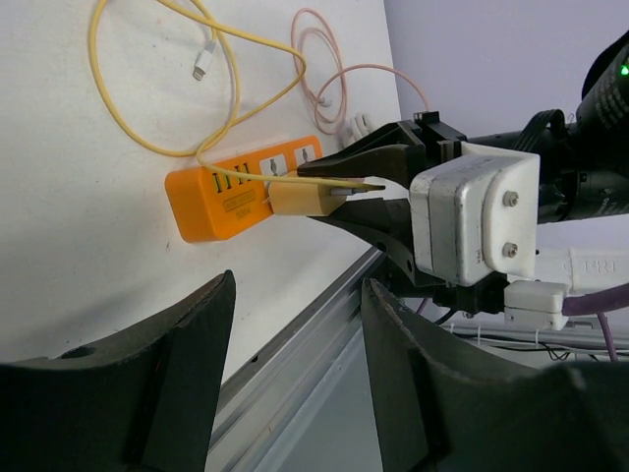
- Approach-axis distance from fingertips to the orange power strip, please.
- 3.3 inches.
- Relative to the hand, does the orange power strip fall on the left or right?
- Left.
